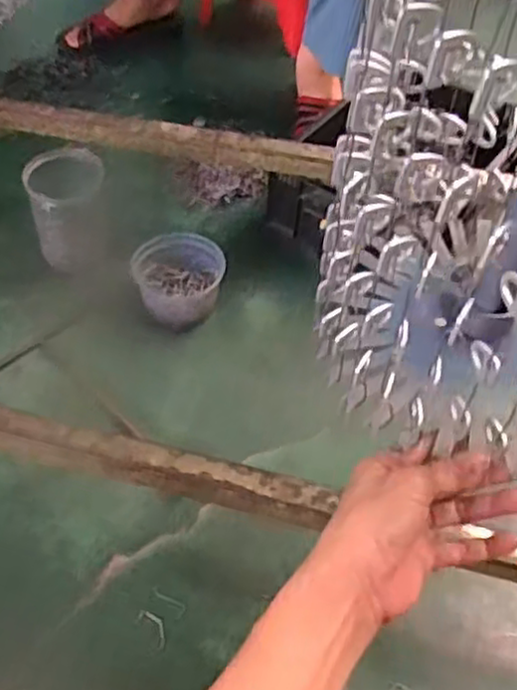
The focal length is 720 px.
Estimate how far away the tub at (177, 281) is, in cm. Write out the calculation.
Opposite edges: (177, 232), (177, 330)
Actual size: about 12.6 cm
Size in pixels = 330 - 232 = 98 px
Depth = focal length * actual size / size in pixels = 720 * 12.6 / 98 = 92.6 cm
